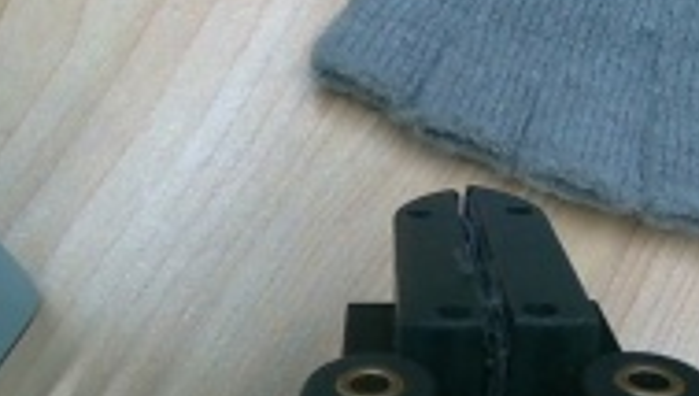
(1) Work out how far point column 297, row 268 is from the camera's viewpoint. Say it as you would aloud.
Solution: Six inches
(2) How far does the camera sit from point column 630, row 346? Say it as you would aloud.
Solution: Six inches
(3) Straight-line distance, point column 260, row 5 to point column 630, row 346? Say it as you would aloud.
Solution: Four inches
(4) Is point column 419, row 249 located more distant from the camera compared to point column 212, row 175?
Solution: No
(5) Work out how far point column 260, row 5 is from the camera's viewpoint. Say it as you would aloud.
Solution: Seven inches
(6) Measure how far point column 153, row 290 and point column 212, row 175 are from each other. Say it as you would aloud.
Solution: One inch
